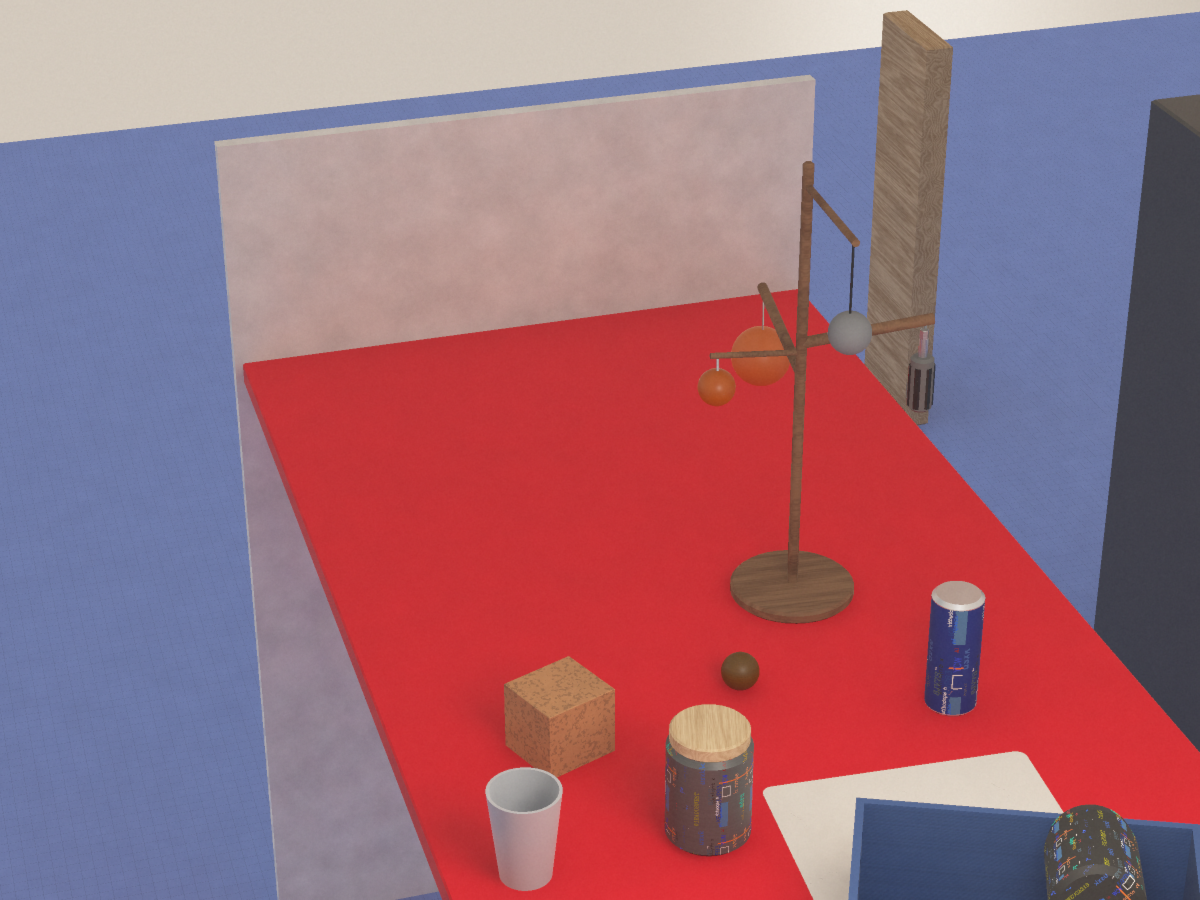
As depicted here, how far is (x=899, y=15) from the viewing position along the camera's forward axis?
4778 millimetres

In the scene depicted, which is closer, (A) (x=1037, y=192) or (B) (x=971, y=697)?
(B) (x=971, y=697)

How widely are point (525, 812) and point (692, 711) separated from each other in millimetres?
195

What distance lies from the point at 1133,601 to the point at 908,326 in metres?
1.50

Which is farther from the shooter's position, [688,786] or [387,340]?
[387,340]

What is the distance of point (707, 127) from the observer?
328.0 cm

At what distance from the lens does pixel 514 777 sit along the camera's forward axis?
7.591ft

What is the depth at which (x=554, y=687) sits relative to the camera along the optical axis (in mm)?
2465

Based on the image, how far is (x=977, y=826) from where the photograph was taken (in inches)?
87.43

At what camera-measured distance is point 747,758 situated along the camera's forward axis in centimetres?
231.3

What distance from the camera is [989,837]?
7.299 ft

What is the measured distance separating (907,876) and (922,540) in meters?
0.66

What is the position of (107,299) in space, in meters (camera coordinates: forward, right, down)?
(5.537, -1.084, -0.331)

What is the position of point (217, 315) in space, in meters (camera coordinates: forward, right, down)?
(5.464, -0.831, -0.292)

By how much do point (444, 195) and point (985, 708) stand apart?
1.06 metres

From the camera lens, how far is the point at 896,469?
9.827 feet

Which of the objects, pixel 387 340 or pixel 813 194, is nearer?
pixel 813 194
